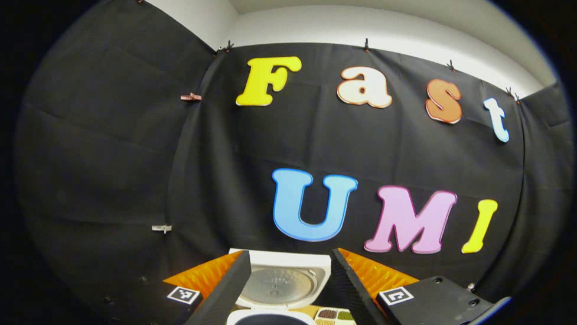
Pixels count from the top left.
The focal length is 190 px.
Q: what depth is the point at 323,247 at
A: I'd say 640 millimeters.
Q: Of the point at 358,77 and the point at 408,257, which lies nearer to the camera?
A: The point at 408,257.
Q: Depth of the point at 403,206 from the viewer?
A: 590 millimeters, roughly.
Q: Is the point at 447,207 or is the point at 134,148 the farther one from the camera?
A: The point at 134,148 is further.
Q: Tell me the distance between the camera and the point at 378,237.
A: I'd estimate 596 millimeters.
